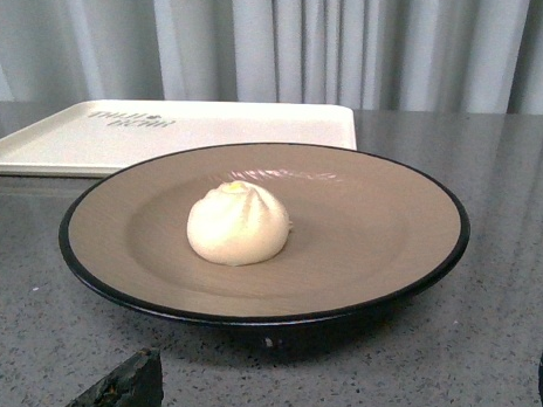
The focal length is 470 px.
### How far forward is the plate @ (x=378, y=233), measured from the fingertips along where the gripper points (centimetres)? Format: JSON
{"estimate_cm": 18.4}

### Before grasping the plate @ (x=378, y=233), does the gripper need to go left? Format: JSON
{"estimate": false}

